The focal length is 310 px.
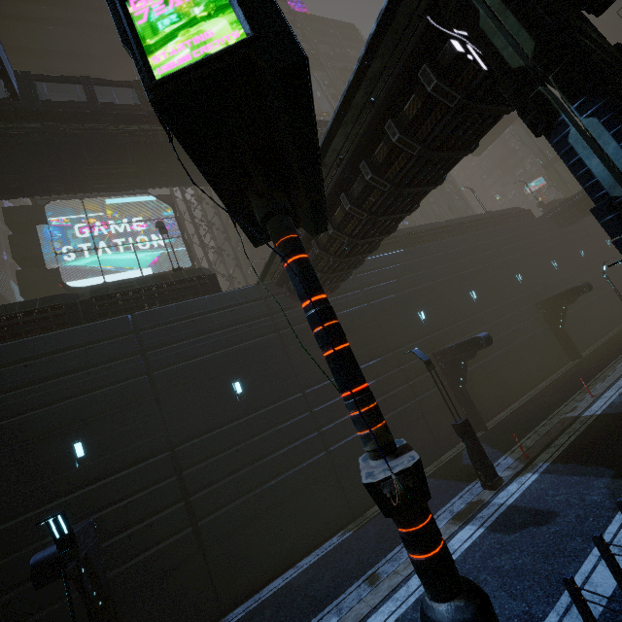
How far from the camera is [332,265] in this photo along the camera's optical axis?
1329 centimetres

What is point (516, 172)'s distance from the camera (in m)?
67.3

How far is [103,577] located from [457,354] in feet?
57.2

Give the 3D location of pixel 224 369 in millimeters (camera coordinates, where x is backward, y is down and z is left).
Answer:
(-14227, 2690, 3935)

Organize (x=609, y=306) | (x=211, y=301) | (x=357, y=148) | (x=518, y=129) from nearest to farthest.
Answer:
(x=357, y=148), (x=211, y=301), (x=609, y=306), (x=518, y=129)

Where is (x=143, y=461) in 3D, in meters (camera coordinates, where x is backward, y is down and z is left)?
(-12.02, 5.80, 6.48)

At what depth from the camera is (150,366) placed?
13.0 metres

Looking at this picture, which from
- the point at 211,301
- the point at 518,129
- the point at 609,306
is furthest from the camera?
the point at 518,129

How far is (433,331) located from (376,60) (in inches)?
628

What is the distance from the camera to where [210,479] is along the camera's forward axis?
12219 millimetres

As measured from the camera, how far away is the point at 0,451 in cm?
1054

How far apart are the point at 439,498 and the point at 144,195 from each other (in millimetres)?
30460

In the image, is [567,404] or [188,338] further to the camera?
[567,404]

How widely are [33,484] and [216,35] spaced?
14367 mm

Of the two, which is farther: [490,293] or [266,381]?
[490,293]

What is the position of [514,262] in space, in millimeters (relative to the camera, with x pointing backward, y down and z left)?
(-25609, -3961, -16766)

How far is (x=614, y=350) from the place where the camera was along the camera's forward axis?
21.3m

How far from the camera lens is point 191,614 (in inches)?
421

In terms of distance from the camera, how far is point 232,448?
12984 mm

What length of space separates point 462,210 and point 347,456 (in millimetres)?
39508

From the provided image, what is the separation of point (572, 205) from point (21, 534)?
42.0 metres

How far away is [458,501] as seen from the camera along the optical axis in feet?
38.0
